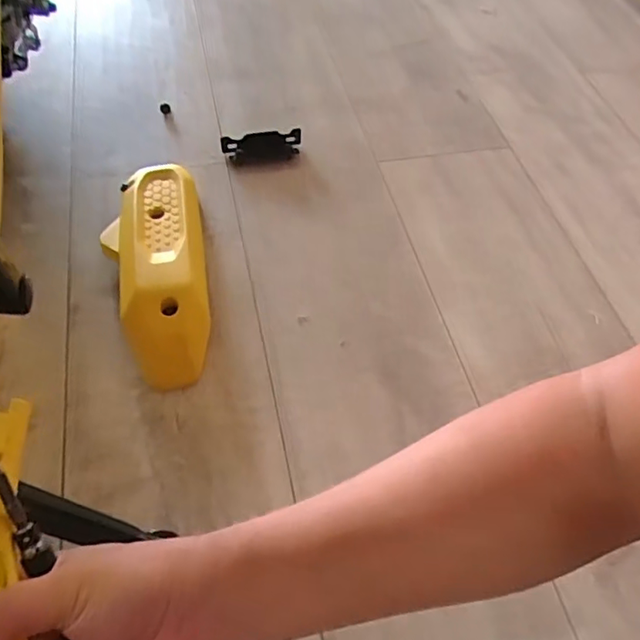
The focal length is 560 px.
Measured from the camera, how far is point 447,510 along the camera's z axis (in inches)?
11.18

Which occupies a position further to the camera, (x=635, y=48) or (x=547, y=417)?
(x=635, y=48)

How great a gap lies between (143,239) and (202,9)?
55.2 centimetres

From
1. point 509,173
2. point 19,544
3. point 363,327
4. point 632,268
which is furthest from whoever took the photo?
point 509,173

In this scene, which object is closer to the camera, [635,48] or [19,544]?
[19,544]

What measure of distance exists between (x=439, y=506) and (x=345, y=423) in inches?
10.46

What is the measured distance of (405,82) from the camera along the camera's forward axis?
0.83m

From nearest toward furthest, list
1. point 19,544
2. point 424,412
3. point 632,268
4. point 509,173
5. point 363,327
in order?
point 19,544 < point 424,412 < point 363,327 < point 632,268 < point 509,173

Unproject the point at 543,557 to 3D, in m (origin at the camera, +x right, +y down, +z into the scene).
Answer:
(0.114, 0.121, 0.284)

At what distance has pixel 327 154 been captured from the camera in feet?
2.50

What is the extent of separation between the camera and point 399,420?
55.3 cm

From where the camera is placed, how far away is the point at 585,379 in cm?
30.7

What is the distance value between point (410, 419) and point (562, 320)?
227 mm

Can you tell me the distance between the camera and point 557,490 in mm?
278

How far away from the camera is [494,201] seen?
2.418ft

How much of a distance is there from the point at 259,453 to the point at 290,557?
9.87 inches

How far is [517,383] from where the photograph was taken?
58.7cm

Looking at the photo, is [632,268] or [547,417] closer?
[547,417]

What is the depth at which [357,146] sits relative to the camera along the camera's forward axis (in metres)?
0.78

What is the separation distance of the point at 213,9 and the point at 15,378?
27.33 inches

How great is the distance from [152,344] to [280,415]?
0.15m

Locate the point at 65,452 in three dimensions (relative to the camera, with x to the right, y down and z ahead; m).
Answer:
(-0.242, 0.126, 0.529)

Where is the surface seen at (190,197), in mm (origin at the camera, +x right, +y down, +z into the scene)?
(-155, -146, 662)
